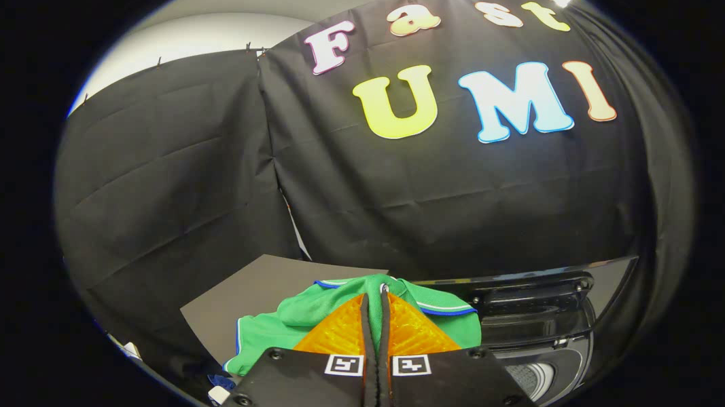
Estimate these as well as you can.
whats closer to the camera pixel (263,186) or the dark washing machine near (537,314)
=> the dark washing machine near (537,314)
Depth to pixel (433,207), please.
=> 81.4 cm
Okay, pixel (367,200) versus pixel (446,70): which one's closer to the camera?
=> pixel (446,70)
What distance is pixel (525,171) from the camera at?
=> 60.5 cm
